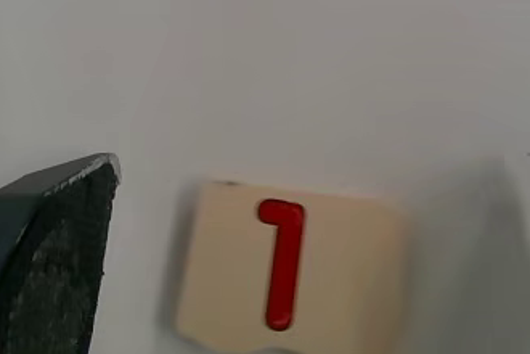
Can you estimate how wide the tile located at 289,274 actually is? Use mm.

26 millimetres

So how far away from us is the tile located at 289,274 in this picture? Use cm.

10.5 centimetres

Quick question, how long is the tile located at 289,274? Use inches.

1.4 inches

